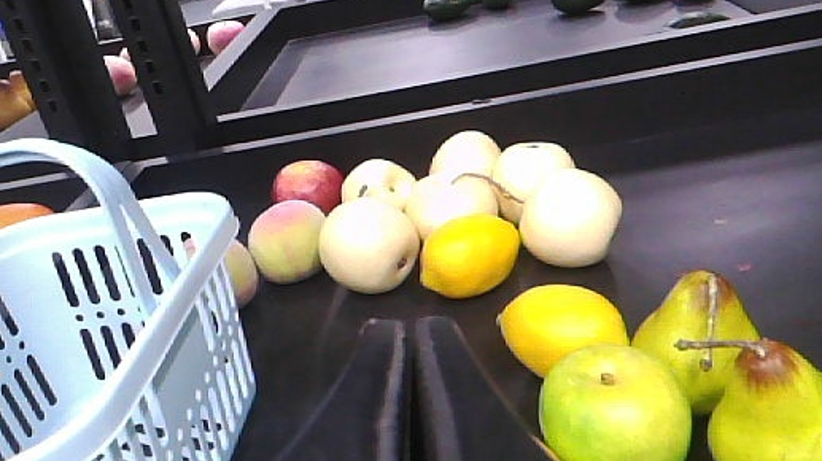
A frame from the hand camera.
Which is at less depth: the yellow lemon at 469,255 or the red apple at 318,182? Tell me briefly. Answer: The yellow lemon sits closer.
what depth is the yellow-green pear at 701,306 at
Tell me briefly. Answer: The yellow-green pear at 701,306 sits about 45.0 centimetres away.
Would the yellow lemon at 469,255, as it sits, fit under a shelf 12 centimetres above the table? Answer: Yes.
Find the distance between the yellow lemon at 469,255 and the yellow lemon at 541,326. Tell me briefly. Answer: It comes to 12.7 centimetres.
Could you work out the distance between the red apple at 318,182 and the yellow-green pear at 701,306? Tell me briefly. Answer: Roughly 43.2 centimetres in a straight line.
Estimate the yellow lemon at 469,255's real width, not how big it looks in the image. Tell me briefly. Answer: Best guess: 8.0 centimetres.
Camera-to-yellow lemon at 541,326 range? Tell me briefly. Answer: Around 50.7 centimetres.
